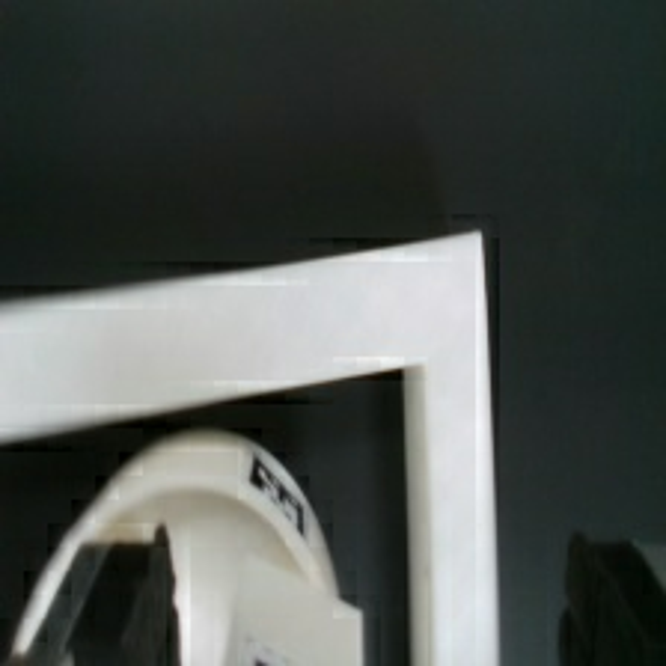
Is pixel (447, 581) less than 20 centimetres away from where the picture was taken? Yes
Is pixel (179, 512) less than 6 centimetres away from where the picture was taken? No
Is pixel (405, 337) less than 20 centimetres away from where the picture was taken? Yes
